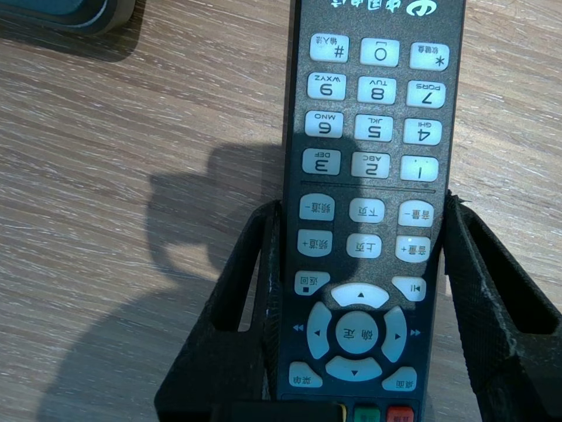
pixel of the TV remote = <373, 118>
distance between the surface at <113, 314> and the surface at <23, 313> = 3 cm
